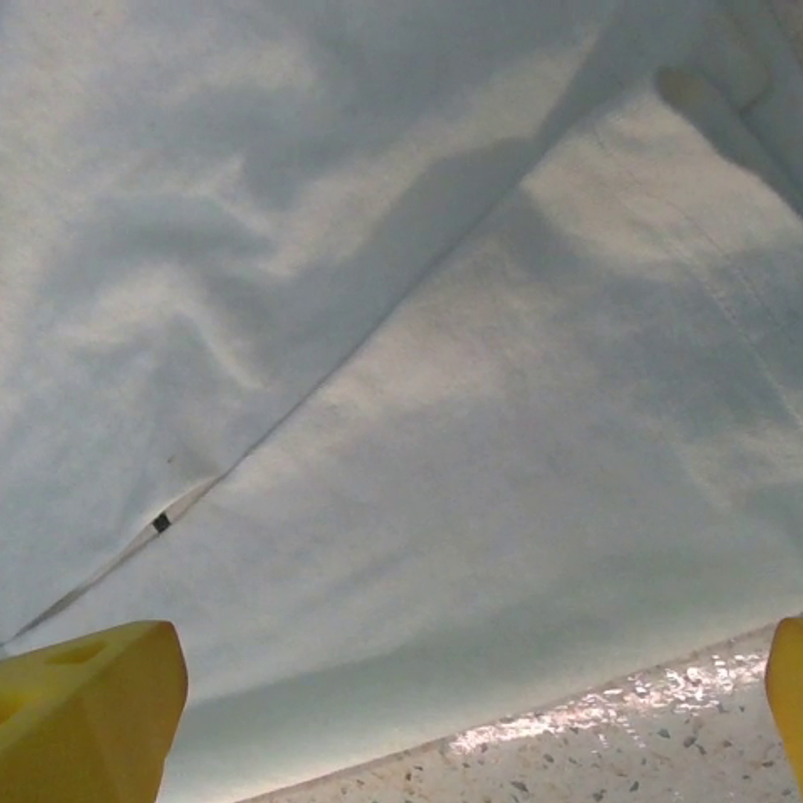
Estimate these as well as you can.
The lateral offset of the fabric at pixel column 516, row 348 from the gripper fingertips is 1.0 centimetres right.
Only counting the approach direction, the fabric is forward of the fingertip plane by 7.2 centimetres.
